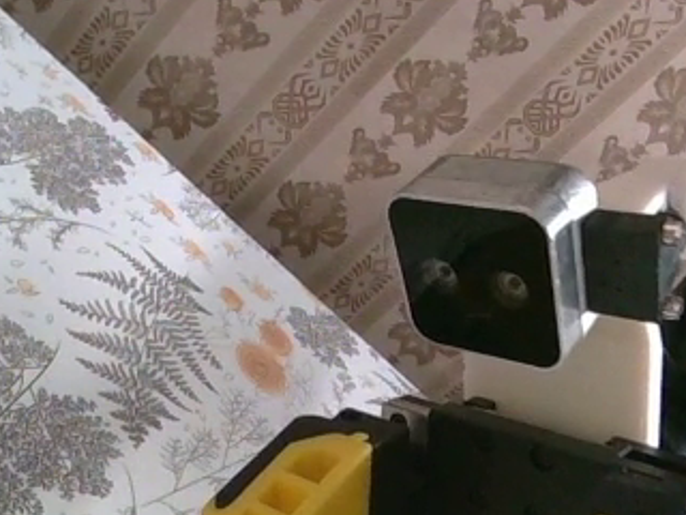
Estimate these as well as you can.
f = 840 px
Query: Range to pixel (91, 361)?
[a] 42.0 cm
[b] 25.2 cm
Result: a
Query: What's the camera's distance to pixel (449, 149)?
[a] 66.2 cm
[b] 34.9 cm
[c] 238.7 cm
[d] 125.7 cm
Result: a
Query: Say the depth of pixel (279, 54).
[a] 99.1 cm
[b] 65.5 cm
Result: b
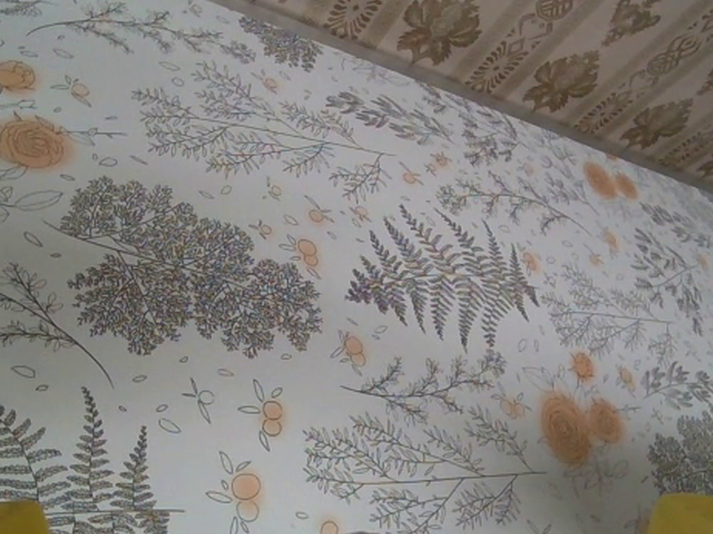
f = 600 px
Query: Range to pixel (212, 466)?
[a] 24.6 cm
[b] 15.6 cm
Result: a
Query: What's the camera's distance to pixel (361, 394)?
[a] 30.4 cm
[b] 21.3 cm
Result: a
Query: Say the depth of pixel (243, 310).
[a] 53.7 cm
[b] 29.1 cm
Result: b
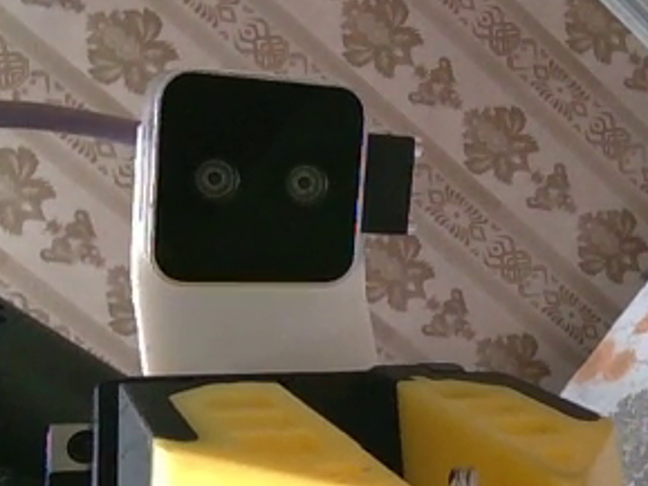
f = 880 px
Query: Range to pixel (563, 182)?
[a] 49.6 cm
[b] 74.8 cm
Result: b
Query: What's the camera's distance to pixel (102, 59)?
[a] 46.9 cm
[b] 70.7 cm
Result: b
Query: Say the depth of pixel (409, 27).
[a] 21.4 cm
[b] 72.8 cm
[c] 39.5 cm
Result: b
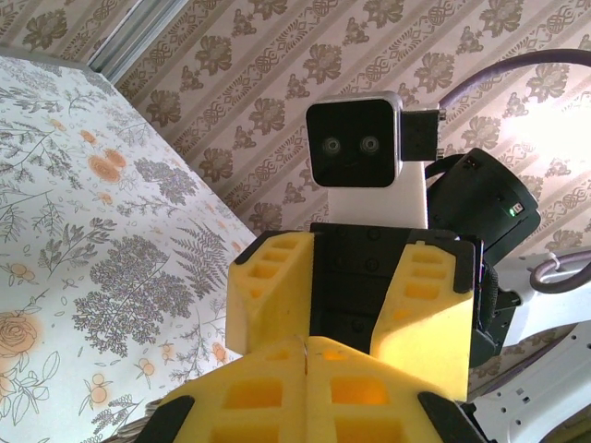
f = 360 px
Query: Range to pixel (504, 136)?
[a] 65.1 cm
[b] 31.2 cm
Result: a
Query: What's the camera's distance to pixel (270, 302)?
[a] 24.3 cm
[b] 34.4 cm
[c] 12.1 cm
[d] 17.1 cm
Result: c
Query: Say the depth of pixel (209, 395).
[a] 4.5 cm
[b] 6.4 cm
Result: b
